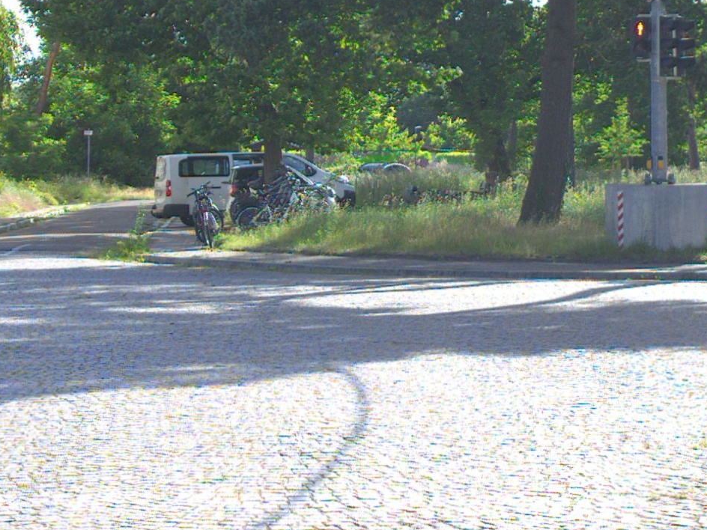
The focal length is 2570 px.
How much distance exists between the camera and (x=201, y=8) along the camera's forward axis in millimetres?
54859

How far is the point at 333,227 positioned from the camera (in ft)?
140

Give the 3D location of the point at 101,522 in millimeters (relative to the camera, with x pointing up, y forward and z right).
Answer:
(-1071, 10755, -1055)

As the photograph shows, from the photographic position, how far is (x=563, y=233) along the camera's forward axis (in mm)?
37571

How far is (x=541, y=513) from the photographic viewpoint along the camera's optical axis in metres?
11.3

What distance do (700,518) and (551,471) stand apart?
1493mm

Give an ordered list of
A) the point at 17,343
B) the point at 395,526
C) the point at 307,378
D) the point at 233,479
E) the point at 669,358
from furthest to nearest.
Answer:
the point at 17,343
the point at 669,358
the point at 307,378
the point at 233,479
the point at 395,526

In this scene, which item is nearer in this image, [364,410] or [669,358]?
[364,410]

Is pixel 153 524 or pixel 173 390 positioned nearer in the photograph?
pixel 153 524

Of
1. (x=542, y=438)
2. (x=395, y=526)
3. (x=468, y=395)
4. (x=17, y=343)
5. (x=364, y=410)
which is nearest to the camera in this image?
(x=395, y=526)

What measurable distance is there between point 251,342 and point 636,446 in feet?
25.2

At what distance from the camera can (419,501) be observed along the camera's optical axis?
37.7ft

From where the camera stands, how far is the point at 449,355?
65.0 feet

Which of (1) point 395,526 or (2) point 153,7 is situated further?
(2) point 153,7

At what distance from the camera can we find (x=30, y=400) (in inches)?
641

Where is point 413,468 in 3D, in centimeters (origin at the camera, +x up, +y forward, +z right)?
(-100, 1275, 29)

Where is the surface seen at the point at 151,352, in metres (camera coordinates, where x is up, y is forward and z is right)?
(-0.68, 20.07, -1.58)

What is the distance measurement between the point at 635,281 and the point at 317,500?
19.0 m

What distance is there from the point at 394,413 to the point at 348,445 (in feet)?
6.19

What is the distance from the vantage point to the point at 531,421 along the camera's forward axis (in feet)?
49.2

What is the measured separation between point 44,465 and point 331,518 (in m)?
2.29

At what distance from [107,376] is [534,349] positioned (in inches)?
164

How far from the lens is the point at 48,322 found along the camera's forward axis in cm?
2423
